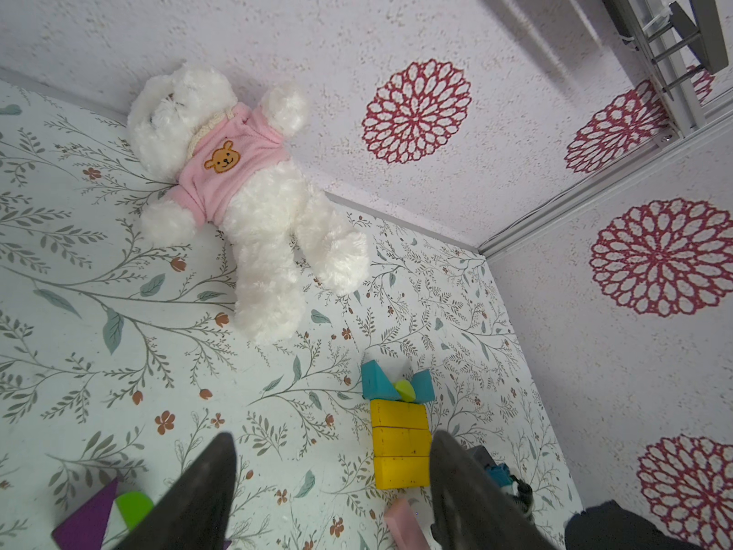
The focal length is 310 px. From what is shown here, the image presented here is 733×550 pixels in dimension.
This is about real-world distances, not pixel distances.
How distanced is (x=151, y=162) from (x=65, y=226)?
3.99 inches

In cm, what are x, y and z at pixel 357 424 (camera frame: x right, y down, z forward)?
(-1.3, 17.0, 37.5)

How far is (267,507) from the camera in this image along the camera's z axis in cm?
27.6

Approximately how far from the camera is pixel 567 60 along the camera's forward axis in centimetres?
46.1

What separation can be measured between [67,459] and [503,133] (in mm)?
667

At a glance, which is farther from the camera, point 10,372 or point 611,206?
point 611,206

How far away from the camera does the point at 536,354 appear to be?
2.492ft

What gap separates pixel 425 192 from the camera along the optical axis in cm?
63.0

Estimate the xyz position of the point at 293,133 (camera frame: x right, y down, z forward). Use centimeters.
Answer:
(-8.2, -14.6, 33.1)

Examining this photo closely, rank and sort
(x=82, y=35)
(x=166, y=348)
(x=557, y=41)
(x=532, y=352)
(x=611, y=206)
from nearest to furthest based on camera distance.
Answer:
(x=166, y=348), (x=82, y=35), (x=557, y=41), (x=611, y=206), (x=532, y=352)

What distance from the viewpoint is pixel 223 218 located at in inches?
13.07

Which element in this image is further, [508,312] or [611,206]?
[508,312]

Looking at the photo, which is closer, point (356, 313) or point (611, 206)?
point (356, 313)

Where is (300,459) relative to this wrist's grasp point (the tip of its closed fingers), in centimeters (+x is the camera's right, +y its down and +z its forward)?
(-6.1, 12.9, 22.0)

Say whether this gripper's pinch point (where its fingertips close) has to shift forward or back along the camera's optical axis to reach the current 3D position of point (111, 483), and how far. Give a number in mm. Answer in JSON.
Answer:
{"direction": "forward", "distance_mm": 118}

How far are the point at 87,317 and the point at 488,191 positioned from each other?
2.215 ft

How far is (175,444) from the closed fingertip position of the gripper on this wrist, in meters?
0.241

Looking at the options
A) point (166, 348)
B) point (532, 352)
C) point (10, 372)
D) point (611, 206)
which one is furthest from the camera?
point (532, 352)

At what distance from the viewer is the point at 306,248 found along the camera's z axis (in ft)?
1.122

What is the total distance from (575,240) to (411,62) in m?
0.535

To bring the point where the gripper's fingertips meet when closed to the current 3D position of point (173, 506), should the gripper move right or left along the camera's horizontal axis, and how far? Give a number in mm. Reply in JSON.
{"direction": "left", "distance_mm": 30}

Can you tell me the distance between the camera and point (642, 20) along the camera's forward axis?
381 millimetres

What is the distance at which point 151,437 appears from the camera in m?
0.246

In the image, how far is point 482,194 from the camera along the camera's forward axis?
2.197 ft

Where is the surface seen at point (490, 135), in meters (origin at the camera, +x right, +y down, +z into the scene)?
(0.208, -0.223, 0.543)

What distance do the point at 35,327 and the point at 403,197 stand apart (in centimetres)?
56.3

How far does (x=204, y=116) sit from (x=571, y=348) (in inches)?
31.18
